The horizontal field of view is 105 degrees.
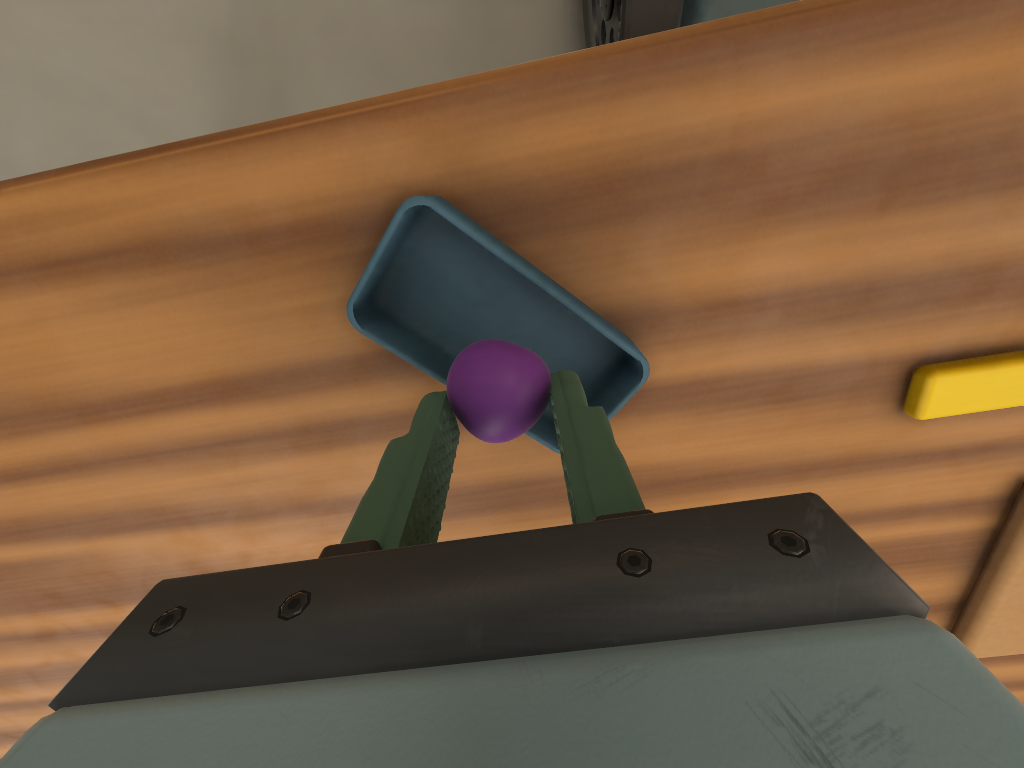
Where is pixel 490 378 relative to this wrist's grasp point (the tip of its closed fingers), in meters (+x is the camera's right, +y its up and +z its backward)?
(-0.003, 0.009, 0.023)

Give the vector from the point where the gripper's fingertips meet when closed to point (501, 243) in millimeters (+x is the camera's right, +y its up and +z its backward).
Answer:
(-1, 65, -10)

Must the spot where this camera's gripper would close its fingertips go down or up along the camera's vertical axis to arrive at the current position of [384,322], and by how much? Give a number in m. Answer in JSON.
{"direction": "up", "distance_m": 0.035}

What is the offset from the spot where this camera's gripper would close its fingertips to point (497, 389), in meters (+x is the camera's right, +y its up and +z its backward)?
(-0.001, 0.006, 0.024)

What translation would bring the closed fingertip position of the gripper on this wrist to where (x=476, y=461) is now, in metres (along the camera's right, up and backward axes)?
(-0.017, -0.036, -0.074)

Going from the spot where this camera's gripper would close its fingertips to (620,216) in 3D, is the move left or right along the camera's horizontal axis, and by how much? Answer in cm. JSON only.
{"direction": "right", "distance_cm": 5.0}

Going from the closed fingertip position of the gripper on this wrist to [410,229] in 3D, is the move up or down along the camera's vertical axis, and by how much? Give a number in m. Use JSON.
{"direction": "up", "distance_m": 0.072}

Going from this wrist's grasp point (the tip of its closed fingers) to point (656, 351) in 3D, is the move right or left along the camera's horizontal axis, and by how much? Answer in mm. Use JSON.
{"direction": "right", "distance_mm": 75}

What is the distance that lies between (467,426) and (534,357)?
0.03 metres

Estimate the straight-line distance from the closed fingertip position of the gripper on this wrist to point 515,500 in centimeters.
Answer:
10.6

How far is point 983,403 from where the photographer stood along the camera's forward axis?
196mm

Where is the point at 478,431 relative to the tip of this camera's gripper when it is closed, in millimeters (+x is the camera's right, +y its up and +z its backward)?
(-8, -9, 16)

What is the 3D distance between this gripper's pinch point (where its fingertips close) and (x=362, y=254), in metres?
0.09

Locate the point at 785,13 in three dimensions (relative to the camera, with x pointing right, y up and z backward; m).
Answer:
(0.098, 0.133, -0.143)

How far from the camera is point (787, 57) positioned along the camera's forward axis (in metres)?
0.15

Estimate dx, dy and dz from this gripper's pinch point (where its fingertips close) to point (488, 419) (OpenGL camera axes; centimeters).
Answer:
(-0.4, -0.4, 2.1)

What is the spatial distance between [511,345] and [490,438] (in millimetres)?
33

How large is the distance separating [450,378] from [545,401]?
0.113 ft

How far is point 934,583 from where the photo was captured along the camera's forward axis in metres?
0.27

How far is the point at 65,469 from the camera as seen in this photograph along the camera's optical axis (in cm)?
22.9
